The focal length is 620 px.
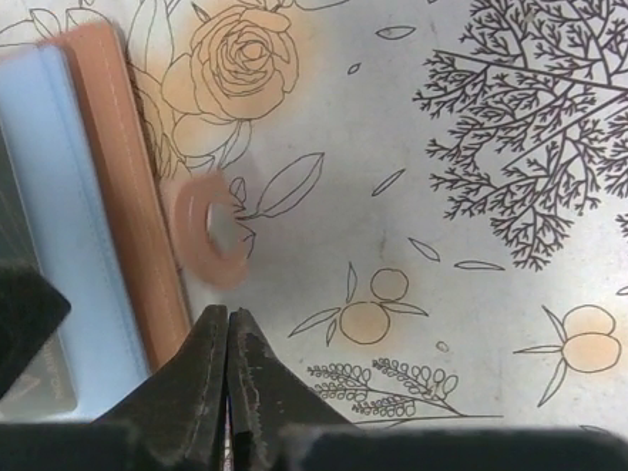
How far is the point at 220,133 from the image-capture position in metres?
0.147

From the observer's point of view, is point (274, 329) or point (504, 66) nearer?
point (504, 66)

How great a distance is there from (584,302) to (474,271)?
0.023 m

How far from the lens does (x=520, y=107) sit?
0.437 feet

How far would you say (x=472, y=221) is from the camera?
0.139 meters

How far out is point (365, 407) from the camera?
151 mm

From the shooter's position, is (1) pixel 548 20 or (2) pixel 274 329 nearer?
(1) pixel 548 20

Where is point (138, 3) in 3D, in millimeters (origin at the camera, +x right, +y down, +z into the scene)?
(-42, -56, 145)

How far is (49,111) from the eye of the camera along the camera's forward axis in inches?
5.69

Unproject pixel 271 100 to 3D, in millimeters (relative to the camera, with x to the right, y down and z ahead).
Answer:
(-10, -31, 143)

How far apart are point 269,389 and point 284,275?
0.192 ft

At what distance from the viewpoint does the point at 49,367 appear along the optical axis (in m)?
0.153

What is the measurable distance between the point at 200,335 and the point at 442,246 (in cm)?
5.8

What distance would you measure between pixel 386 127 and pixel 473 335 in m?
0.050

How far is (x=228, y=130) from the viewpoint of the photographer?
0.146m

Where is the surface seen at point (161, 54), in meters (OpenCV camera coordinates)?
(-0.037, -0.044, 0.147)

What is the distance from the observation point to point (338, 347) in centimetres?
15.0

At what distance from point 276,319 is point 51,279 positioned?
5.8 cm

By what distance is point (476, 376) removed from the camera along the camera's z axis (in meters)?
0.144

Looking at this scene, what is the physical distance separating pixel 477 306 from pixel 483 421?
0.090 ft
